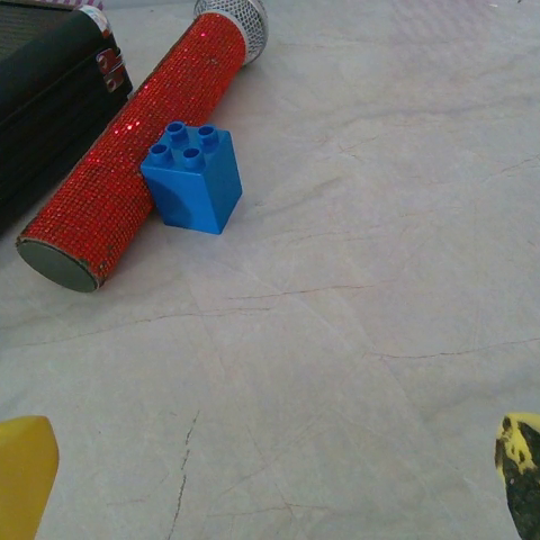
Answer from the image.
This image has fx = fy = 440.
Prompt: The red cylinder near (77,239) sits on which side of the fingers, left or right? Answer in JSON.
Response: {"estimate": "left"}

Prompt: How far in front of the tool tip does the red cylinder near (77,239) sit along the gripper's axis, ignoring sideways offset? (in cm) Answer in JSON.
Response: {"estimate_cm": 10.0}

